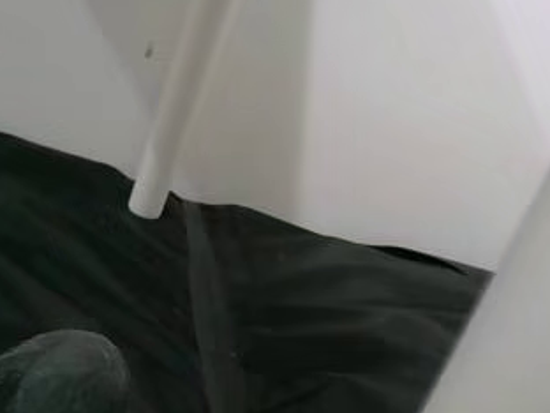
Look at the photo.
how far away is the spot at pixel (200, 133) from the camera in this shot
23.1 in

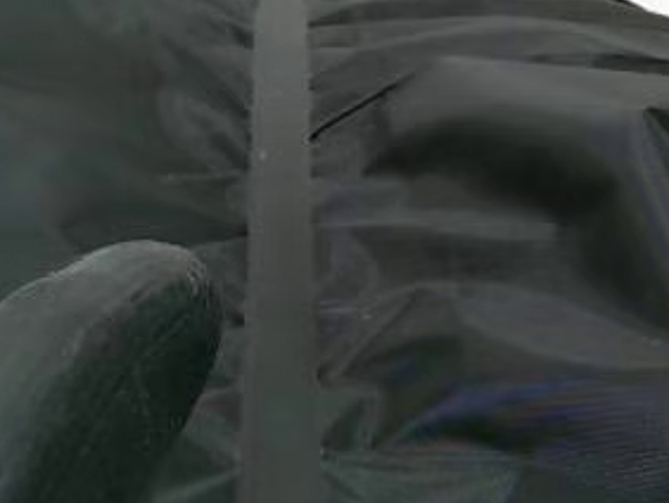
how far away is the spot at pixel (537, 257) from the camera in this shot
8.0 in

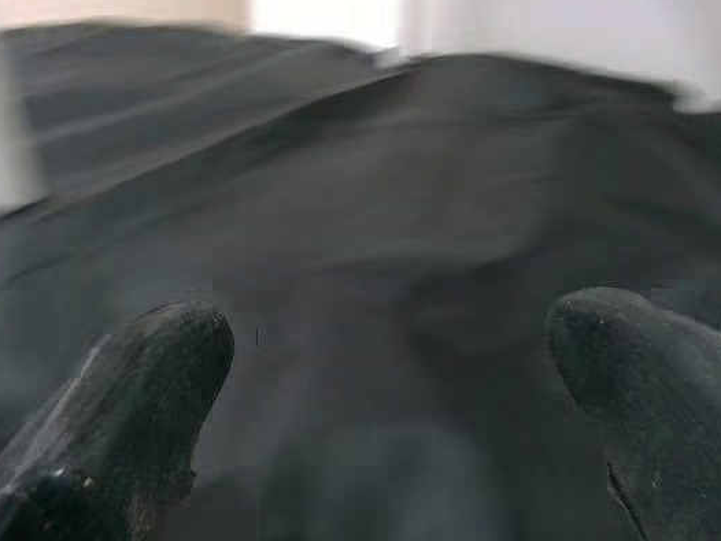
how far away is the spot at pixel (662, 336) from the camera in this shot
2.9 in

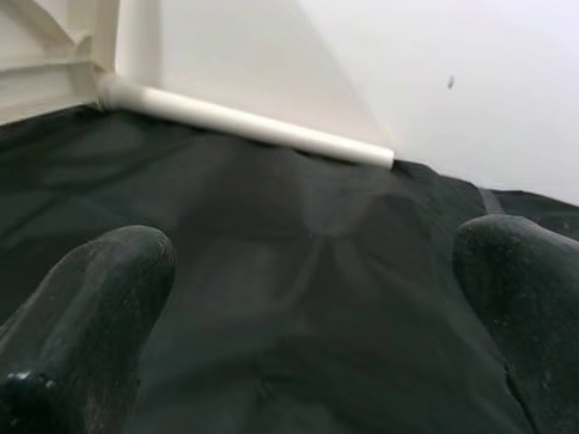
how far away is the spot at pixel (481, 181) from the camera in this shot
21.9 in

